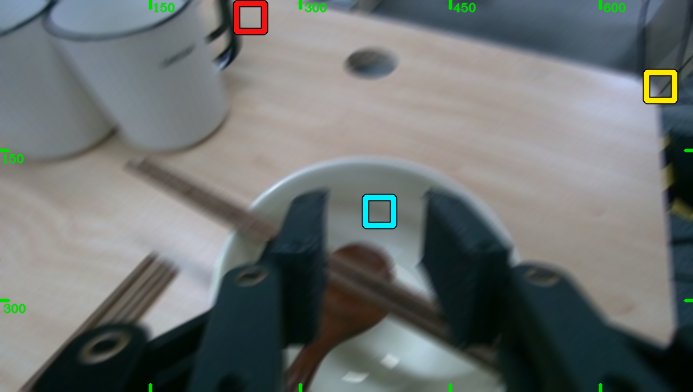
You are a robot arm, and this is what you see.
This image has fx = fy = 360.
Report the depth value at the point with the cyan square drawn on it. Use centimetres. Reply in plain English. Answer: Looks like 19.1 centimetres.
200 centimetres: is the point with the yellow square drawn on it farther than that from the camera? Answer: No
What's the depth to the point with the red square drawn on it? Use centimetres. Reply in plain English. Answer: Roughly 40.2 centimetres.
